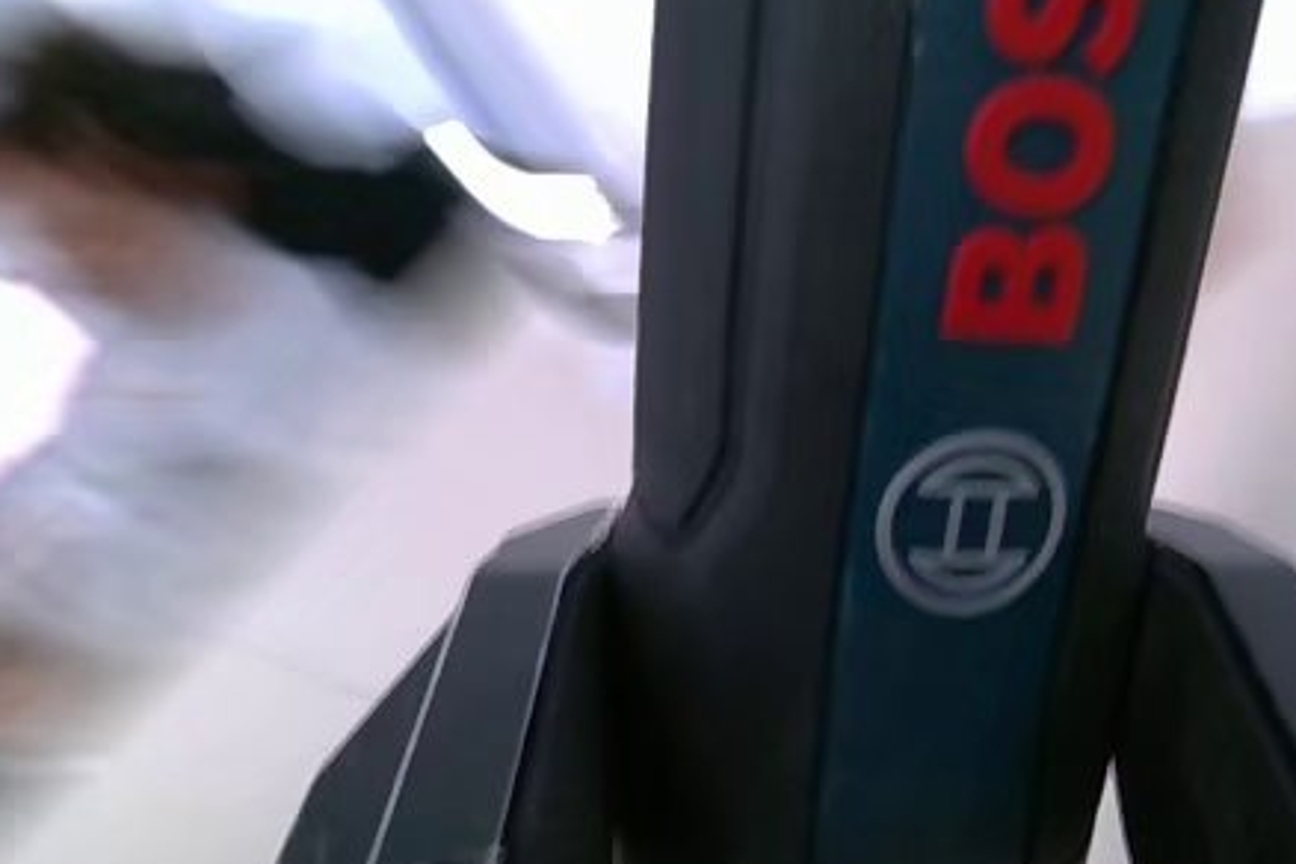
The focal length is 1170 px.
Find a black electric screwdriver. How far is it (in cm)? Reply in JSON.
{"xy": [960, 1], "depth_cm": 5.7}
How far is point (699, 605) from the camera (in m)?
0.07
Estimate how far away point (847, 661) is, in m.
0.07
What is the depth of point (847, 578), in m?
0.07
